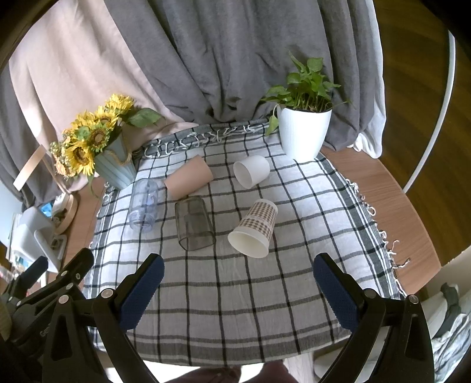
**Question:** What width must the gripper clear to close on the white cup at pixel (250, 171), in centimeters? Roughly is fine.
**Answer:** roughly 9 cm

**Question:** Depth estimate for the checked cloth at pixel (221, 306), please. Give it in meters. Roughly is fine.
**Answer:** roughly 0.27 m

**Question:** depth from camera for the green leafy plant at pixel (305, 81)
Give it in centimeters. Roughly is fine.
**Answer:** roughly 31 cm

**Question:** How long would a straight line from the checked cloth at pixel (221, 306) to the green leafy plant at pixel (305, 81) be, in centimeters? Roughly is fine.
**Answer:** roughly 47 cm

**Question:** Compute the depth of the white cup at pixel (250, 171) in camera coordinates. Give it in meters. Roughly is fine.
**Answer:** roughly 0.38 m

